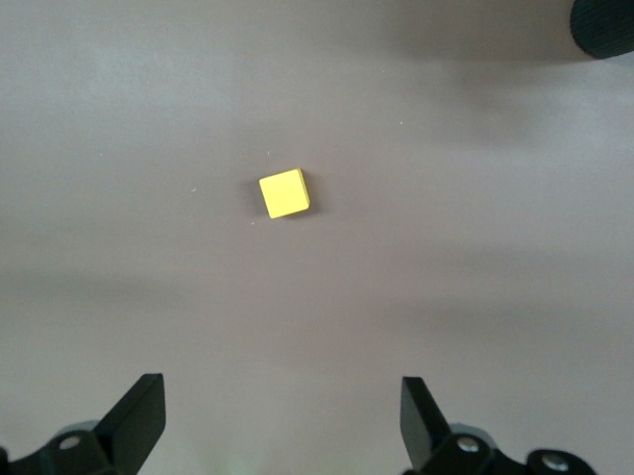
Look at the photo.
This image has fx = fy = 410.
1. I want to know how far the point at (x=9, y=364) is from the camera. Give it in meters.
Around 0.607 meters.
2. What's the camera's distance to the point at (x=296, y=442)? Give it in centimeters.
I'd estimate 62.6 centimeters.
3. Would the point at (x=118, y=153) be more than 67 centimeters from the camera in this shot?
no
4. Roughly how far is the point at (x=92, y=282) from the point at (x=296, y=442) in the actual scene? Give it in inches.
Roughly 15.4 inches.
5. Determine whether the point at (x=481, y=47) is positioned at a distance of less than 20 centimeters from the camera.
no
